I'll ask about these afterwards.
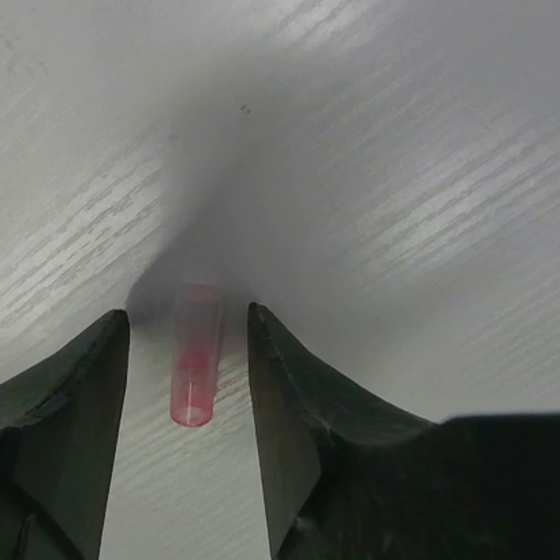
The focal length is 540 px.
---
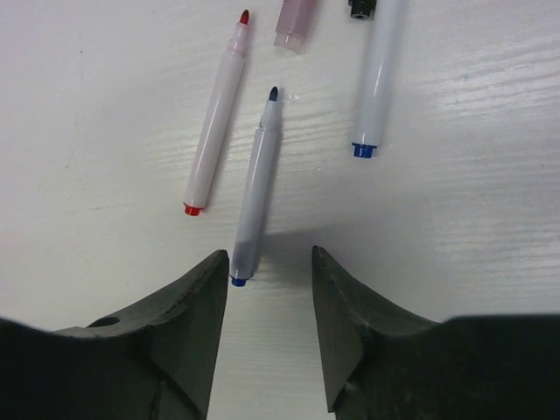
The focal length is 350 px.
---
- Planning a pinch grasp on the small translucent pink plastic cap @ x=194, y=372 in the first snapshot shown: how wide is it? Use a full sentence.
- A grasp on the small translucent pink plastic cap @ x=194, y=372 in the first snapshot shown requires a jaw opening of about 1.2 centimeters.
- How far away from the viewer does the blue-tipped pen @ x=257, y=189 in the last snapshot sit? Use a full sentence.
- The blue-tipped pen @ x=257, y=189 in the last snapshot lies at roughly 15.0 centimeters from the camera.
